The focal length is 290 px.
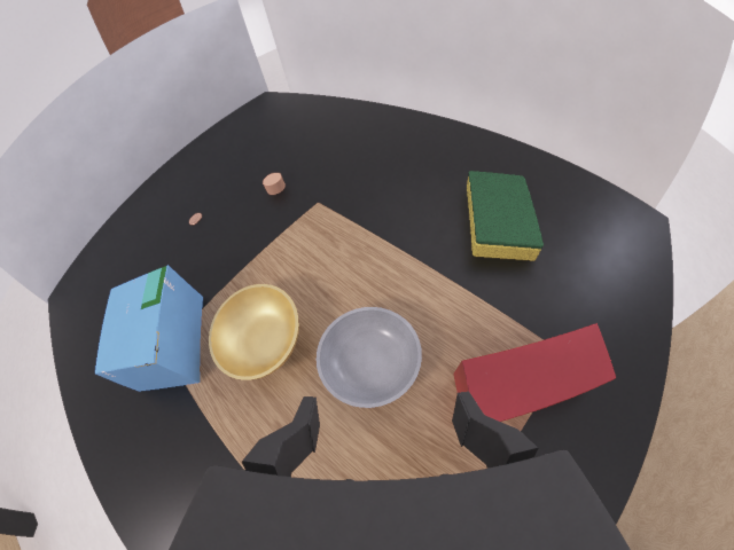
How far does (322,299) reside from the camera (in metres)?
0.286

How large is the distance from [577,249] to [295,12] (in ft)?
2.572

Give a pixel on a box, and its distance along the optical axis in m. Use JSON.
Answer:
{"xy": [151, 332], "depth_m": 0.209}

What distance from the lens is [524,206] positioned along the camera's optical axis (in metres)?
0.282

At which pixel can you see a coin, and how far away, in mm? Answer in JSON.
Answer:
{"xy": [195, 219], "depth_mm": 392}

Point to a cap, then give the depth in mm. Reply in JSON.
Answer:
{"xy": [274, 183], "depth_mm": 376}

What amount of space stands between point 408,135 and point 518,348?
36.9 cm

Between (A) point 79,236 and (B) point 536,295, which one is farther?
(A) point 79,236

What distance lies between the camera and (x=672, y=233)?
91.6cm

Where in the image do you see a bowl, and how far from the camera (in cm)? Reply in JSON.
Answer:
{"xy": [368, 356], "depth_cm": 24.5}

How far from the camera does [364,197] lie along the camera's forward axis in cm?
35.9

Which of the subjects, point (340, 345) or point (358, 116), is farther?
point (358, 116)

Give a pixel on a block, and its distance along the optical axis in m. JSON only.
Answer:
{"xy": [536, 374], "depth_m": 0.176}

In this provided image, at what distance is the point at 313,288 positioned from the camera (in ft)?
0.968

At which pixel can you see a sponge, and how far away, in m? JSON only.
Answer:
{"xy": [502, 217], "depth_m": 0.278}

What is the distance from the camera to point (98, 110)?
1.125ft

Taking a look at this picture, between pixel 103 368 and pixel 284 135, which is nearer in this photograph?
pixel 103 368

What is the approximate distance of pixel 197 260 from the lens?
0.345 metres

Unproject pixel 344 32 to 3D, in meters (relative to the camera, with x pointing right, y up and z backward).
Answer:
(-0.051, 0.549, -0.495)

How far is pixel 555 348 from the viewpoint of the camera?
0.183 meters

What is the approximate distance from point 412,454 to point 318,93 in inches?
33.38

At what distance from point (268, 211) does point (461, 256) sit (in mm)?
254

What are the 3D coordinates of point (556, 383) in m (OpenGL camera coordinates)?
(0.138, -0.079, -0.169)
